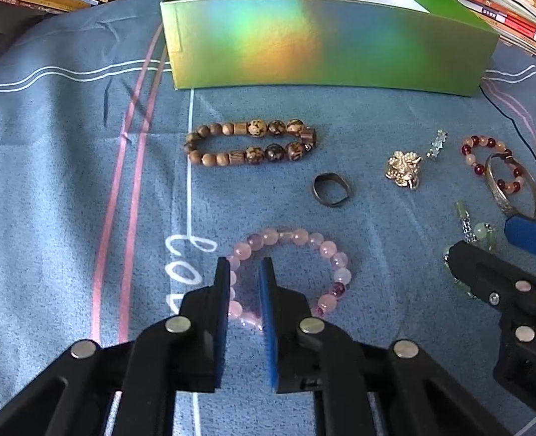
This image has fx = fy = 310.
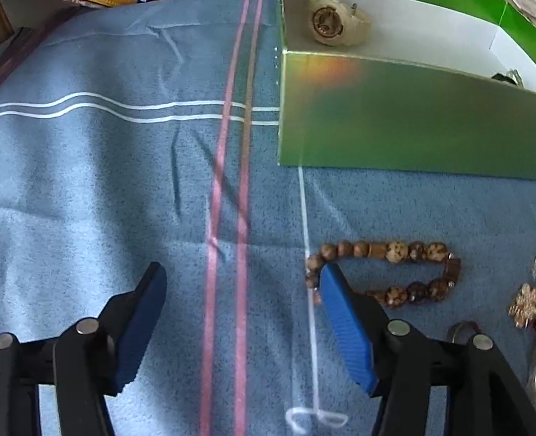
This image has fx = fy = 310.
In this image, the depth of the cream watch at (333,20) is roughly 20.9 cm.
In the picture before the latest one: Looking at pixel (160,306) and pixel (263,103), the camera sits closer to pixel (160,306).
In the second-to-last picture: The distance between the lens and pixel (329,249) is 14.8 cm.
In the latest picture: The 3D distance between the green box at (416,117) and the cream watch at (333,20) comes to 13.9 cm.
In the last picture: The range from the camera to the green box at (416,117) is 12.8 cm.
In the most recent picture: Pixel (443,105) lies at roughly 12.0 cm from the camera.
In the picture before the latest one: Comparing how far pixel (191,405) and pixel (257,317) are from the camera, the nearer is pixel (191,405).
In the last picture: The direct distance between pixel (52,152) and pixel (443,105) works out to 24.1 cm.
